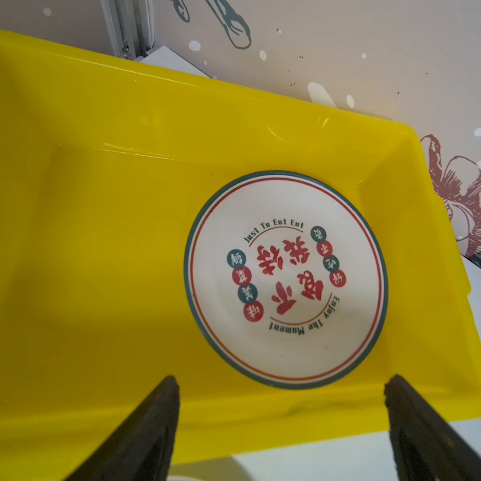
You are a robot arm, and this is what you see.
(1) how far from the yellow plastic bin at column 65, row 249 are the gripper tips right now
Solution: 22.3 cm.
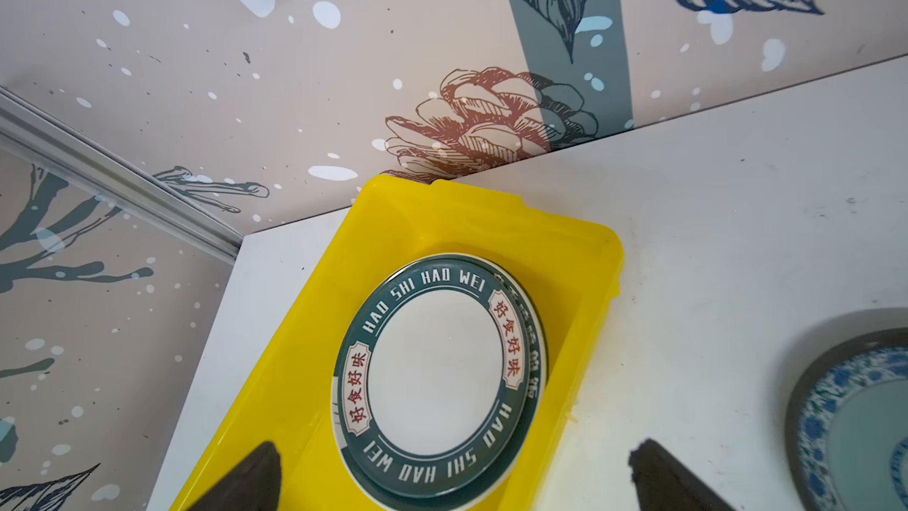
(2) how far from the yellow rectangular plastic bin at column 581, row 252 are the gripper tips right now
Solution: 17.7 cm.
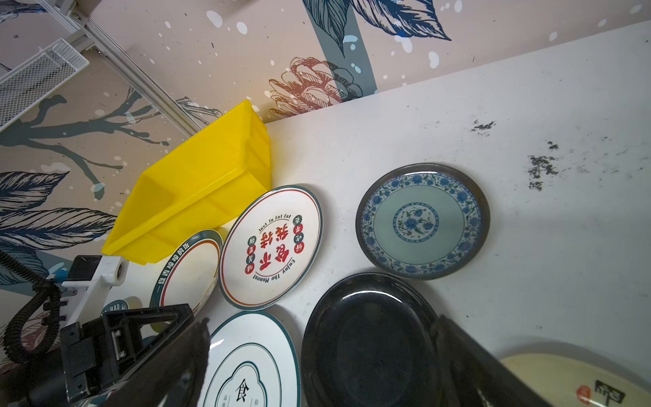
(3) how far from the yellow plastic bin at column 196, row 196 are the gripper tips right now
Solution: 39.5 cm.
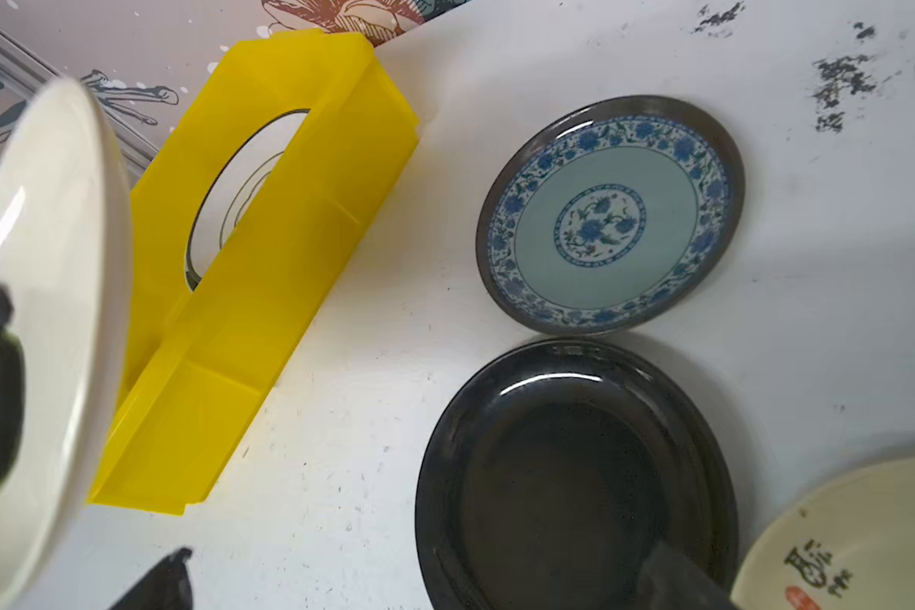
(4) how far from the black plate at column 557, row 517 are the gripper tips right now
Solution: 17.6 cm.
